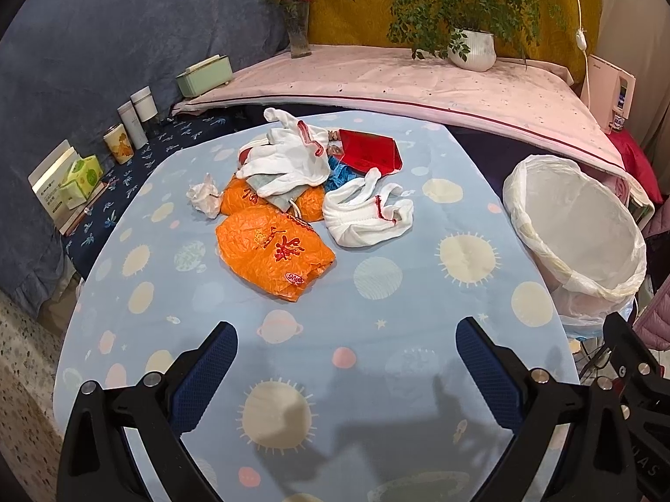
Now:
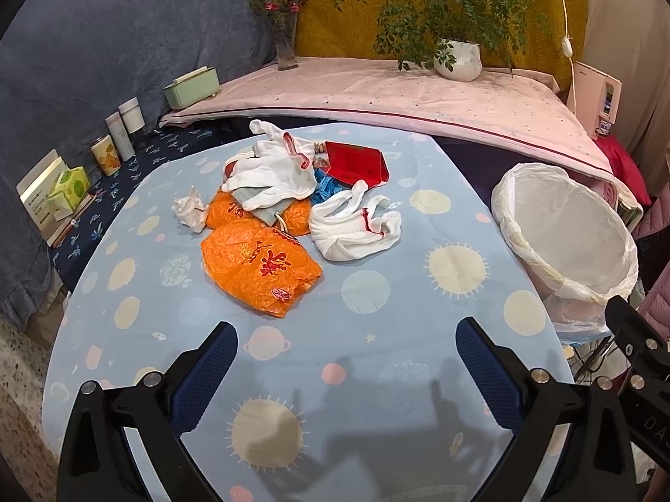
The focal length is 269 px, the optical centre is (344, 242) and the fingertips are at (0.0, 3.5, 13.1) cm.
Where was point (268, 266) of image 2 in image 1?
[282, 252]
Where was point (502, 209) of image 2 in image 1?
[513, 200]
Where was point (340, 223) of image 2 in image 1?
[353, 210]
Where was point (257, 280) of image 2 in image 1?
[271, 265]
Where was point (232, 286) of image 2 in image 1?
[246, 271]
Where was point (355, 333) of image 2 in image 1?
[366, 319]
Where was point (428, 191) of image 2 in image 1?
[441, 180]
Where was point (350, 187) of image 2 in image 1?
[364, 175]
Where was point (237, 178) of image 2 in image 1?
[252, 165]
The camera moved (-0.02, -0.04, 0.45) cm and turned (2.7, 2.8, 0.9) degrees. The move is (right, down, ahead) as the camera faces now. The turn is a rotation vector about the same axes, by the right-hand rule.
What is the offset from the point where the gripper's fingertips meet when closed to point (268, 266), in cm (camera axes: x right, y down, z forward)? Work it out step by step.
Same point in image 1: (282, 252)
Lens distortion: small
With the camera's turn undone = (282, 252) rotated by (-2.7, -2.8, -0.9) degrees = (268, 266)
Disparity in x = 268 − 268 = 0 px, too small to triangulate
Depth ≈ 24.4 cm
Right of the camera ≈ -7.1 cm
Down from the camera ≈ 2.3 cm
From the fingertips = (right, down, depth) − fingertips = (-7.1, 2.3, 24.4) − (0.0, 3.5, 13.1) = (-7.1, -1.2, 11.3) cm
Between the fingers? no
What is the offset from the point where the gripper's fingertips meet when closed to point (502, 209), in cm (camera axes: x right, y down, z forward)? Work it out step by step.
Same point in image 1: (513, 200)
Lens distortion: too large to triangulate
Depth ≈ 28.5 cm
Right of the camera ≈ 19.1 cm
Down from the camera ≈ -4.0 cm
From the fingertips = (right, down, depth) − fingertips = (19.1, -4.0, 28.5) − (0.0, 3.5, 13.1) = (19.1, -7.5, 15.4) cm
Between the fingers? no
